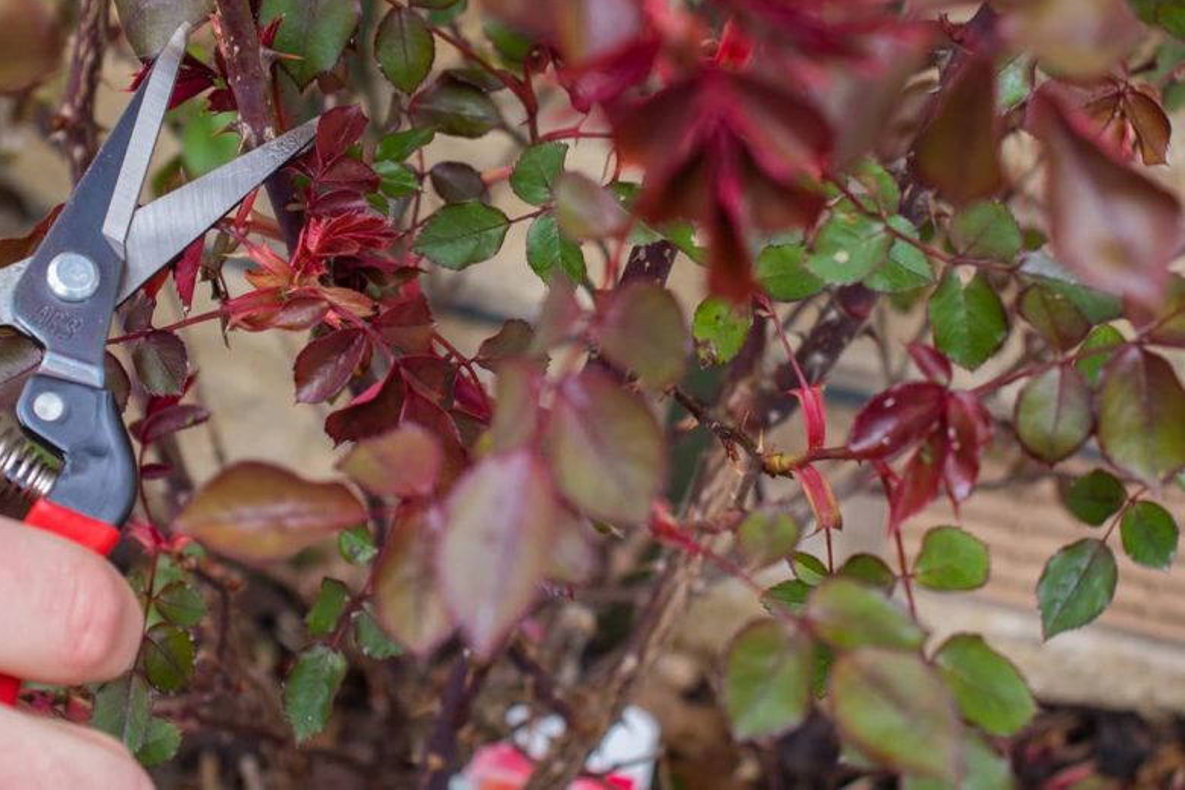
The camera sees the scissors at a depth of 46.9 centimetres.
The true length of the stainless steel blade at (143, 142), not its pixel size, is 5.1 centimetres.
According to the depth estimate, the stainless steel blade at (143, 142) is 47.1 centimetres from the camera.
